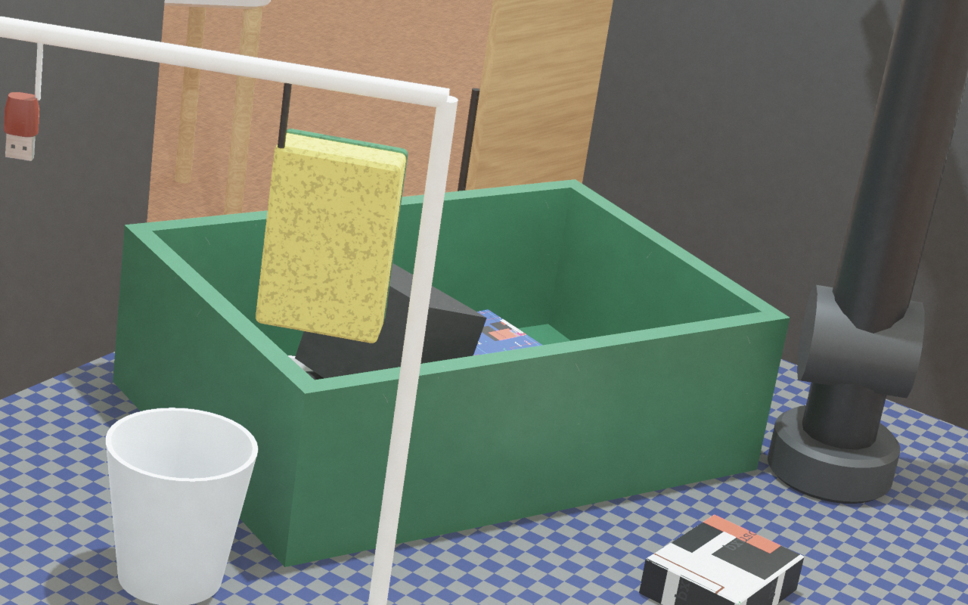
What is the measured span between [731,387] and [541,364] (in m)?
0.17

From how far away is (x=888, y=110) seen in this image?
1.36 m

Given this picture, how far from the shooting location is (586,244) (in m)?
1.60

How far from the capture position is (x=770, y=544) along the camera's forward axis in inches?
52.59

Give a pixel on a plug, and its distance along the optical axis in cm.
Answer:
(21, 125), 92.1 cm

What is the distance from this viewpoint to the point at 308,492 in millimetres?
1265

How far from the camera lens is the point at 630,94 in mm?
2036

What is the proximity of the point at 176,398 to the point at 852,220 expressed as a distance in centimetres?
46.8

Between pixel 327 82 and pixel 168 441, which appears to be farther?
pixel 168 441

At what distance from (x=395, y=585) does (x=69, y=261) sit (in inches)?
30.59

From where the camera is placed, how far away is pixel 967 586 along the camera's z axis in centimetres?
137.5

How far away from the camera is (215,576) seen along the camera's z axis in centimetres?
123.0

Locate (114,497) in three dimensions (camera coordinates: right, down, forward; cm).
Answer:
(-21.3, 11.2, 120.6)

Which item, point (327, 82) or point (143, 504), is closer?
point (327, 82)

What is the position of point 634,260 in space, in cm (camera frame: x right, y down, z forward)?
(11.2, -3.1, 155.4)

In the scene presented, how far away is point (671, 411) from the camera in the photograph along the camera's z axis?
55.56 inches

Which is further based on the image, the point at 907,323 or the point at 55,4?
the point at 55,4

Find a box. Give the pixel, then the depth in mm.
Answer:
[721, 568], 1300 mm

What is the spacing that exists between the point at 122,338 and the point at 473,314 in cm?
25.6
